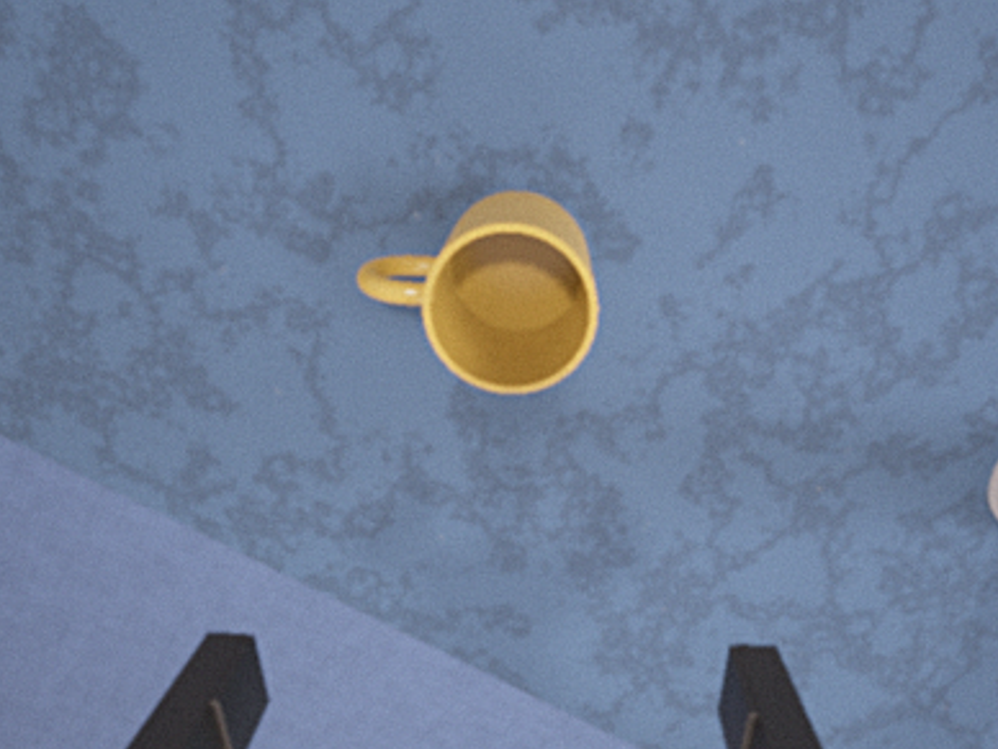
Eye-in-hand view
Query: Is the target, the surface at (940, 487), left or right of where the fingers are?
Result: I'm going with right.
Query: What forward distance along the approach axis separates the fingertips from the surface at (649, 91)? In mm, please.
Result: 292 mm ahead.
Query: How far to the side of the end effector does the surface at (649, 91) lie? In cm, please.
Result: Maybe 5.6 cm to the right.
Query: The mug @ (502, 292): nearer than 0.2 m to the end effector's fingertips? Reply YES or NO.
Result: NO
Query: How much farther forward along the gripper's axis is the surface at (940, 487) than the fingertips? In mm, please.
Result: It's 297 mm.
